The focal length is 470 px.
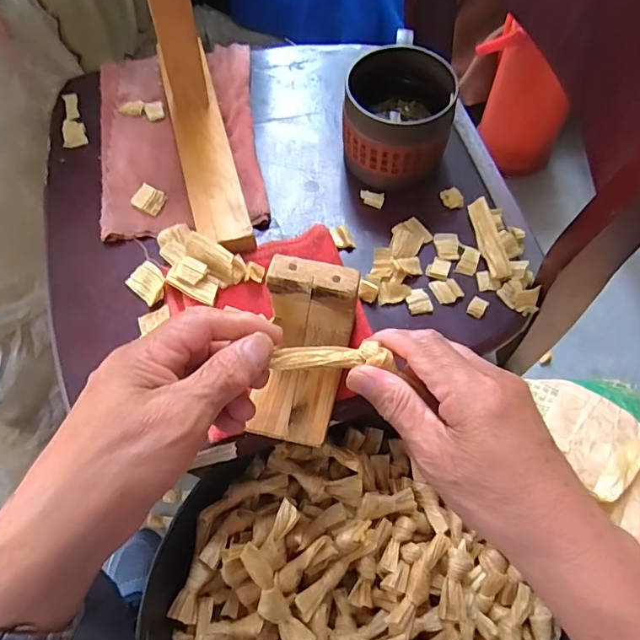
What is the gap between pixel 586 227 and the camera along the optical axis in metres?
0.31

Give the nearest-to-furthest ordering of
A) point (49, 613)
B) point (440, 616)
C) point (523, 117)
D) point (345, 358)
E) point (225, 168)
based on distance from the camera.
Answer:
point (49, 613) → point (345, 358) → point (440, 616) → point (225, 168) → point (523, 117)

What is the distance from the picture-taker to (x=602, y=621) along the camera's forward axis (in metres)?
0.19

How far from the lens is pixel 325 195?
44.8cm

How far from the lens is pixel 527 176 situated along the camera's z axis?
94.0 cm

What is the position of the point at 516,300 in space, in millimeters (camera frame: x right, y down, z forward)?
(164, -16, 390)

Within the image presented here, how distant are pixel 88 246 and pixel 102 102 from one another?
177mm

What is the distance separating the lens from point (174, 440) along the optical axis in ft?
0.69

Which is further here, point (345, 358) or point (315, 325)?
point (315, 325)

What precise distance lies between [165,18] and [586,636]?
1.606ft

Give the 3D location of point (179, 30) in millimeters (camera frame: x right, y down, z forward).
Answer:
(-116, -238, 408)

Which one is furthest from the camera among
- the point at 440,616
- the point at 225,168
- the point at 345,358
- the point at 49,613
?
the point at 225,168

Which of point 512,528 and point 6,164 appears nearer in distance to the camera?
point 512,528

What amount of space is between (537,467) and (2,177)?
1.698ft

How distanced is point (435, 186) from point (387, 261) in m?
0.10

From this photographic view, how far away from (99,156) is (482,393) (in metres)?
0.42

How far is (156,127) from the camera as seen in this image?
1.596 feet

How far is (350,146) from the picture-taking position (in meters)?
0.43

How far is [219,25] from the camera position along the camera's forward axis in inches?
30.17

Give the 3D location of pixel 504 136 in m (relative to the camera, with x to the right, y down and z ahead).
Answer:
(0.358, -0.355, 0.922)

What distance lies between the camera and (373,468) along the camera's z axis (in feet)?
1.40

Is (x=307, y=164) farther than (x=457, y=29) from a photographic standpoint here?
No

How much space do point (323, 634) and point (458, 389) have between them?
0.836 feet
